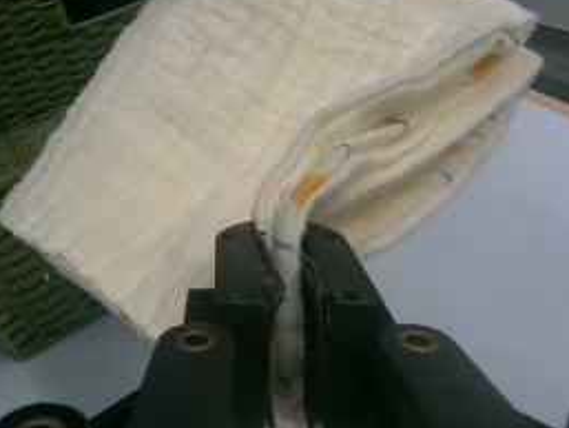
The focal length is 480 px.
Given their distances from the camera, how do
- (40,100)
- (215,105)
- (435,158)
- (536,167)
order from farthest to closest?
(40,100)
(536,167)
(215,105)
(435,158)

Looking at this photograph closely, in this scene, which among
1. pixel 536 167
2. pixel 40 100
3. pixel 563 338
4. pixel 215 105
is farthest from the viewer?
pixel 40 100

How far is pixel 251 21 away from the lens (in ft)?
0.550

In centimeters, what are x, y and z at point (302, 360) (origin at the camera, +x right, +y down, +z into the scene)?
(0.3, 2.7, 8.8)

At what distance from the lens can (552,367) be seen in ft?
0.841

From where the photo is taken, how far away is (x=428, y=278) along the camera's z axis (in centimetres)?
29.8

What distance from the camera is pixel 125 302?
0.125 m

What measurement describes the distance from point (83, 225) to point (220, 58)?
0.239ft

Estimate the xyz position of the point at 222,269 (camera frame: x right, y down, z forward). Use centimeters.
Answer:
(-1.1, 1.0, 8.6)

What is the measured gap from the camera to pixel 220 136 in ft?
0.507

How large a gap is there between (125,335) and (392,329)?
241mm

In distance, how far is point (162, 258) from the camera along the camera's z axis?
5.22 inches

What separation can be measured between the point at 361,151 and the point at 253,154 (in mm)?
39

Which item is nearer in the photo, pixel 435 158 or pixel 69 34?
pixel 435 158

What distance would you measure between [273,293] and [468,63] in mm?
84

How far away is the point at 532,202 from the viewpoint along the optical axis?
335 millimetres

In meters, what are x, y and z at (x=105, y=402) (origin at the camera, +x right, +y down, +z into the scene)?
(-0.099, 0.104, 0.252)

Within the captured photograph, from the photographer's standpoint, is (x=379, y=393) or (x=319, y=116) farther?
(x=319, y=116)

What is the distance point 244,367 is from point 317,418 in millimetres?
15

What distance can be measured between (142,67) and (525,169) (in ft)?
0.945

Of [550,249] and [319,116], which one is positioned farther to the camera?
[550,249]

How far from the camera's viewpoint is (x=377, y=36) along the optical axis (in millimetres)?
154

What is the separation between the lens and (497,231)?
1.049 feet
